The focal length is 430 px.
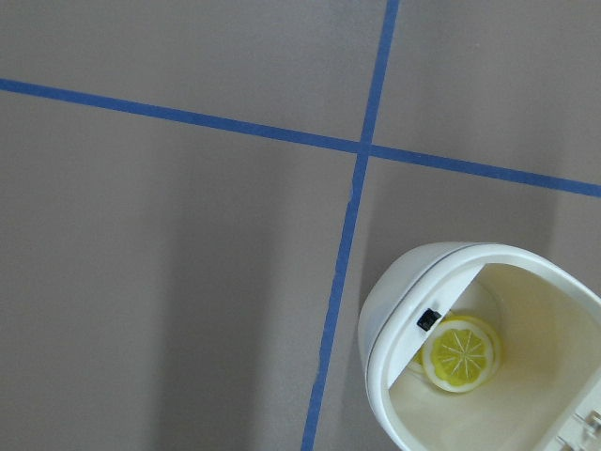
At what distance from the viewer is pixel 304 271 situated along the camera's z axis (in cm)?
37.4

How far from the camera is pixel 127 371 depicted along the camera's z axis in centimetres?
38.1

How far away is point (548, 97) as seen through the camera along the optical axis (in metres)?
0.365

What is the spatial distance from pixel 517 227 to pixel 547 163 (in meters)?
0.060

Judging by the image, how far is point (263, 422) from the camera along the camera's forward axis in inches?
14.80

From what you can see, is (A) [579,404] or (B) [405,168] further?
(B) [405,168]

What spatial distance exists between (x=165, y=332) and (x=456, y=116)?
312mm

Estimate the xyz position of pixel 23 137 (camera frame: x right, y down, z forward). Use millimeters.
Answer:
(-246, -77, 384)

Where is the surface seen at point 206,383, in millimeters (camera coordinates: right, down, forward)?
(-83, 139, 378)

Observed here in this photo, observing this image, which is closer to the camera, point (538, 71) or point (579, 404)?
point (579, 404)

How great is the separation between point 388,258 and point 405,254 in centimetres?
2.4

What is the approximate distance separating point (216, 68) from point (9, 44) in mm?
188

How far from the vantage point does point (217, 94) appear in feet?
1.235

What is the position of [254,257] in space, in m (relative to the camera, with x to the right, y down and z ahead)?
(-0.041, 0.029, 0.376)

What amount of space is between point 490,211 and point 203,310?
0.260m

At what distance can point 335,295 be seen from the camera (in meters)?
0.373

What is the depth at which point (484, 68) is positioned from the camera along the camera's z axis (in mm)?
367

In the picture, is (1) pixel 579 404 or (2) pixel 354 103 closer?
(1) pixel 579 404

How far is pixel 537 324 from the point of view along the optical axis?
328mm

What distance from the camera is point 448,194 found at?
0.369 m

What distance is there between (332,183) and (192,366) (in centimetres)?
20.0
